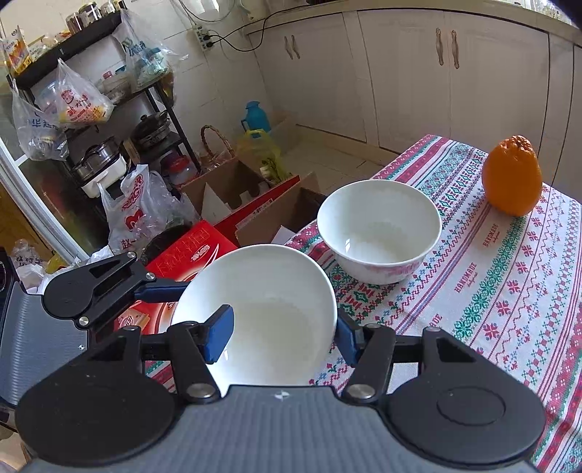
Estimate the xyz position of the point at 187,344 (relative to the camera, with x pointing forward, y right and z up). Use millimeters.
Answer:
(80, -30, -31)

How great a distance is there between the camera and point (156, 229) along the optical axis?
3.126ft

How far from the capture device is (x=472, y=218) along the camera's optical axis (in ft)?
0.804

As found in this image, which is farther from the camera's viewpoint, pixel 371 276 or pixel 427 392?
pixel 371 276

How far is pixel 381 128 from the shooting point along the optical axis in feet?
3.586

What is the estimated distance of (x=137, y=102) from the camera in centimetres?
114.8

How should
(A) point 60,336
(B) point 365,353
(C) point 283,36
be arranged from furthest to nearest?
(C) point 283,36 → (A) point 60,336 → (B) point 365,353

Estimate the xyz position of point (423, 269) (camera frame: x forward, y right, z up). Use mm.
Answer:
(227, 132, -19)

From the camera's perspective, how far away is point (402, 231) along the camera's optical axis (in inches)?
9.48

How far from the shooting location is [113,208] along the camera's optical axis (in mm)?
937

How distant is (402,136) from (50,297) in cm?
123.7

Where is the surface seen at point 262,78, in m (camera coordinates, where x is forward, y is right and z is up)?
(1.457, -0.120, 1.078)

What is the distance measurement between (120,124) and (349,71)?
3.853 feet

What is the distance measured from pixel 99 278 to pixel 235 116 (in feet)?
5.184

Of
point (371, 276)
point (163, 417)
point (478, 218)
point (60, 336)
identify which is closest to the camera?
point (163, 417)

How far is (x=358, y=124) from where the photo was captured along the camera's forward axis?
1186 millimetres

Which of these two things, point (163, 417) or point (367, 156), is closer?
point (163, 417)

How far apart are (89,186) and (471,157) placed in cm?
125.5

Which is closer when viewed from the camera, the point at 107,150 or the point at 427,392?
the point at 427,392

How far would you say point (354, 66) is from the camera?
94.8cm

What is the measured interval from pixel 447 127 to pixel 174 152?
4.088 feet

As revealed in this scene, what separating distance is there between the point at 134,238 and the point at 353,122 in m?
1.139

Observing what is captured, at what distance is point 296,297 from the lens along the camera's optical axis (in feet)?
0.536
